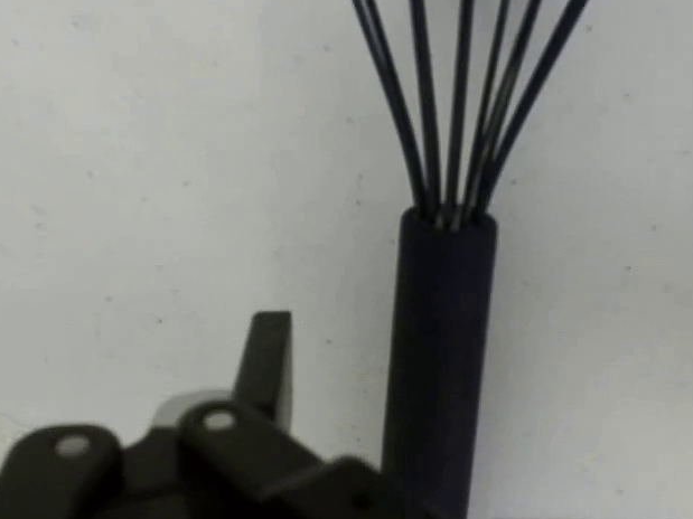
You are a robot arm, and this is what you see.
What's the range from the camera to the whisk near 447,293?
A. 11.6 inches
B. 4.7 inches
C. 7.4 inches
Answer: C. 7.4 inches
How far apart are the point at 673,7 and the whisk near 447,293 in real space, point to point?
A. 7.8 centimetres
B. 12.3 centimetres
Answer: A. 7.8 centimetres
